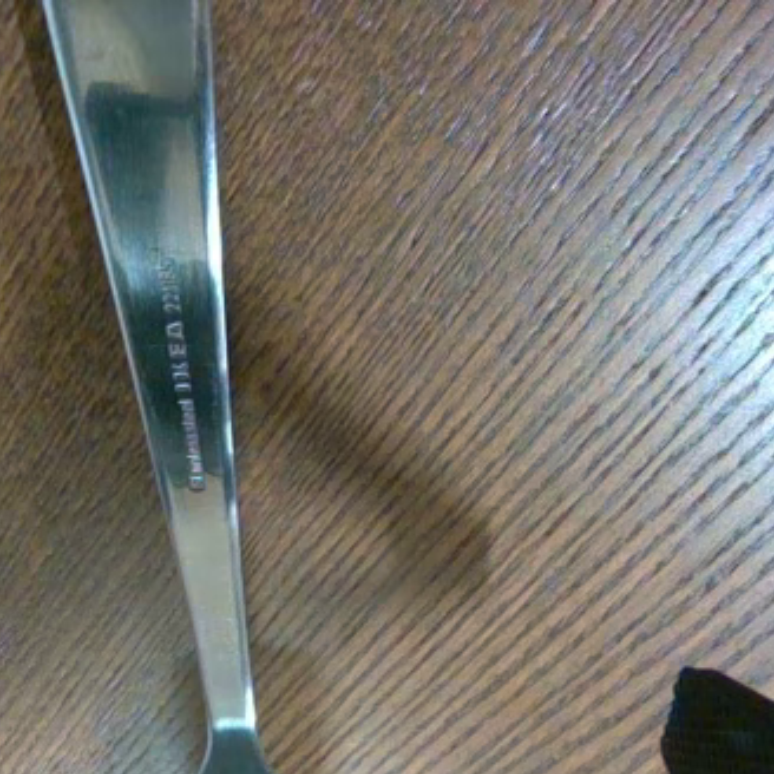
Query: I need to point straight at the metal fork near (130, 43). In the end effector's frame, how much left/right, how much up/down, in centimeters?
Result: You'd move 1.9 centimeters to the left and 7.4 centimeters up.
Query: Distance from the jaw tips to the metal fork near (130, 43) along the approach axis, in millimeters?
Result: I'd say 27 millimeters.
